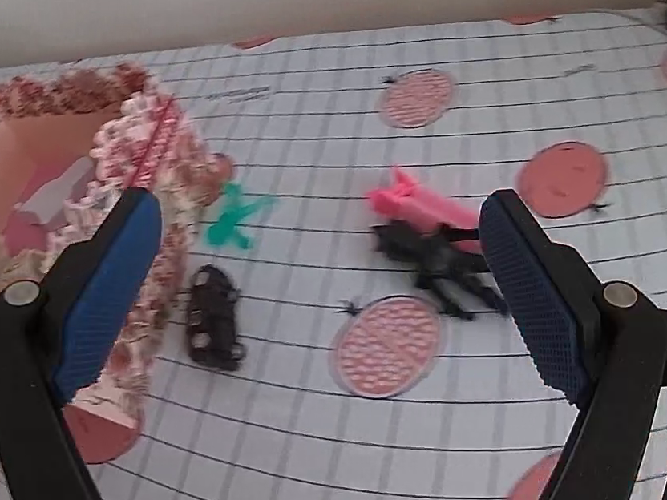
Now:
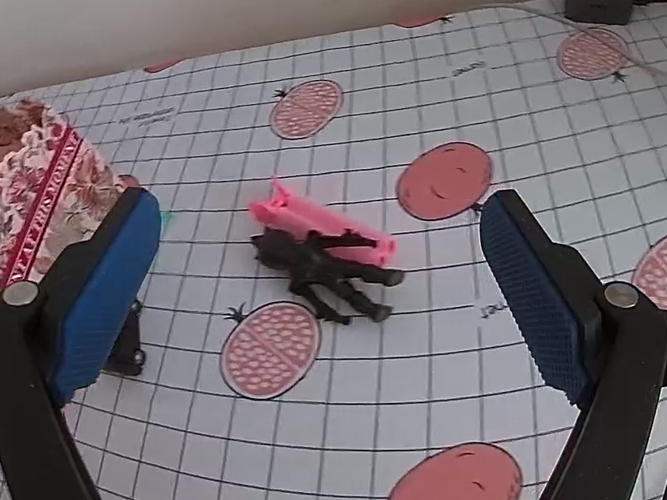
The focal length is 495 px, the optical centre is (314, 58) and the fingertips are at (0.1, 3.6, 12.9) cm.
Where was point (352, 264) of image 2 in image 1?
[478, 258]
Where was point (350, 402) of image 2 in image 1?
[473, 401]
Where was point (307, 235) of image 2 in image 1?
[436, 227]
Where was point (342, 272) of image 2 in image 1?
[470, 267]
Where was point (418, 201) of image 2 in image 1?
[539, 198]
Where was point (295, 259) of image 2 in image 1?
[422, 251]
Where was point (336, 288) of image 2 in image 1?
[463, 282]
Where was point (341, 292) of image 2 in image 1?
[468, 286]
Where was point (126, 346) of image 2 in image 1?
[222, 339]
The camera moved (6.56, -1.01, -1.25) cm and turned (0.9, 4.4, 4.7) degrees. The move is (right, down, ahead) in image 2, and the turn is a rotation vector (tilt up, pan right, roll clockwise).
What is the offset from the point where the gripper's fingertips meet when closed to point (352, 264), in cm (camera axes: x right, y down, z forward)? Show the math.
In image 1: (478, 258)
Lens distortion: too large to triangulate
Estimated depth ~ 28.6 cm
Right of the camera ~ 2.3 cm
Down from the camera ~ 12.7 cm
From the fingertips = (right, down, depth) - fingertips = (2.3, 12.7, 28.6) - (0.1, 3.6, 12.9) = (2.2, 9.1, 15.7) cm
Between the fingers? no
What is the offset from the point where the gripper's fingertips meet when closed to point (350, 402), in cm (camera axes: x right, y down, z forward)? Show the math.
In image 1: (473, 401)
Lens distortion: too large to triangulate
Estimated depth ~ 23.1 cm
Right of the camera ~ 2.0 cm
Down from the camera ~ 19.5 cm
From the fingertips = (right, down, depth) - fingertips = (2.0, 19.5, 23.1) - (0.1, 3.6, 12.9) = (1.9, 15.9, 10.2) cm
Between the fingers? no
